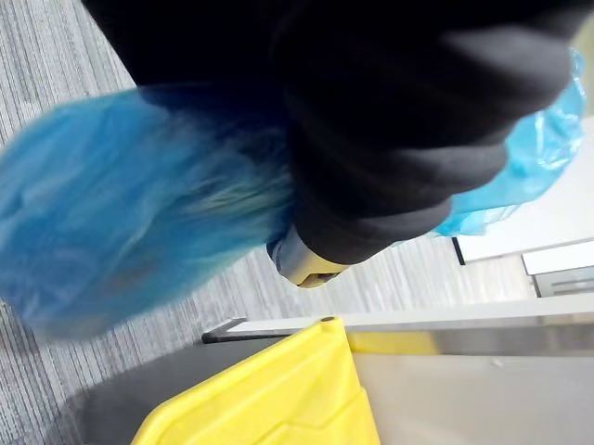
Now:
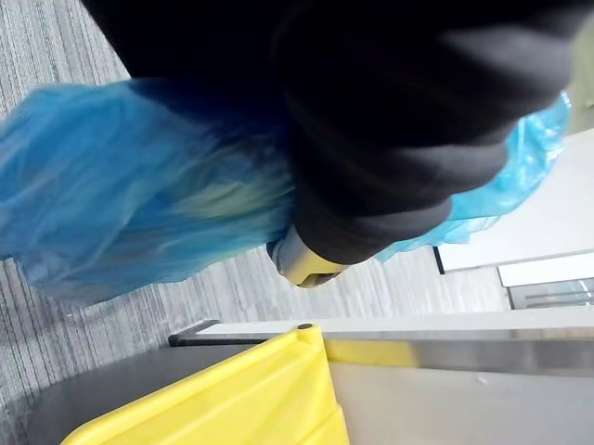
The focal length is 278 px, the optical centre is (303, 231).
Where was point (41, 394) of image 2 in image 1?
[95, 389]
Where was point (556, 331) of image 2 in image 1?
[564, 316]
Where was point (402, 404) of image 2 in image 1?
[423, 389]
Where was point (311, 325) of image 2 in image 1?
[333, 318]
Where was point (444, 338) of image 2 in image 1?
[459, 327]
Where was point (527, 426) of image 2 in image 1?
[540, 405]
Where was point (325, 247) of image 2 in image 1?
on the gripper
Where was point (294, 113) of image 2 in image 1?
on the gripper
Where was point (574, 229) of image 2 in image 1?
out of view
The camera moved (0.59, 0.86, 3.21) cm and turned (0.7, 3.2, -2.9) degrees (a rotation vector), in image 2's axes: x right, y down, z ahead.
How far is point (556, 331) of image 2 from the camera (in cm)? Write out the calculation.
In image 1: (564, 316)
Lens distortion: small
With the camera's turn undone = (564, 316) rotated by (-0.7, -3.2, 2.9) degrees = (533, 328)
Shift in x = 533 - 556 = -23 px
Pixels from centre = 533 - 303 = 230 px
Depth = (focal length × move right - pixels from centre × move ahead) / shift = (278 × 0.59 - 230 × 3.21) / (-23) = (164.02 - 738.3) / (-23) = -574.28 / (-23) = 25.0 cm
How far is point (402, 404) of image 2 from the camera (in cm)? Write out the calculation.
In image 1: (423, 389)
Lens distortion: small
With the camera's turn undone = (423, 389) rotated by (-0.7, -3.2, 2.9) degrees = (398, 395)
Shift in y = 395 - 404 = -9 px, too small to triangulate
Depth ≈ 31.6 cm
